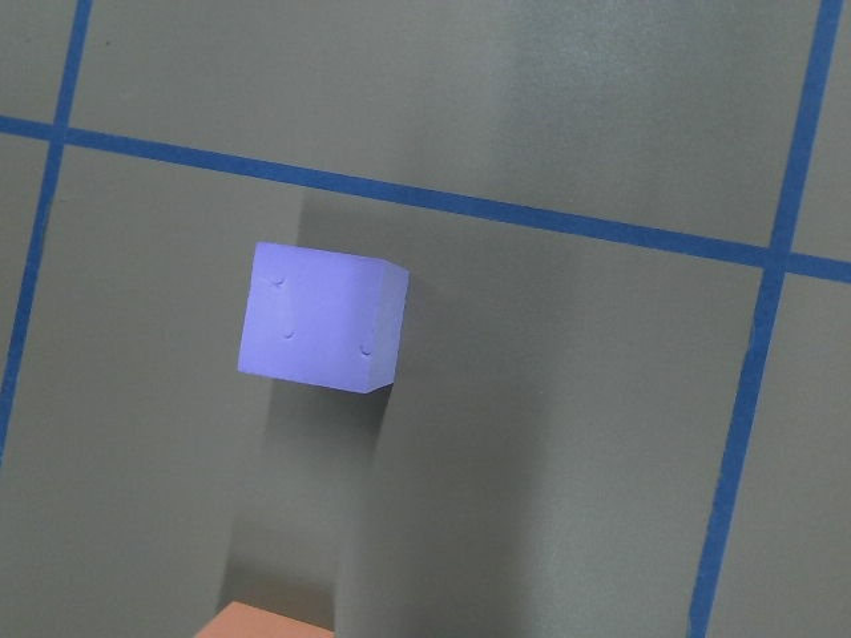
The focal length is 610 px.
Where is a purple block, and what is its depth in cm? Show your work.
Position in the image: (323, 313)
Edges: (247, 307), (399, 330)
Size in pixels = sqrt((399 - 247)**2 + (330 - 307)**2) = 154 px
True size ~ 7.6 cm
Depth = focal length * true size / size in pixels = 610 * 7.6 / 154 = 30.1 cm
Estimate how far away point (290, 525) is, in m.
0.34
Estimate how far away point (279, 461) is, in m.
0.34
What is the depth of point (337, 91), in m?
0.34
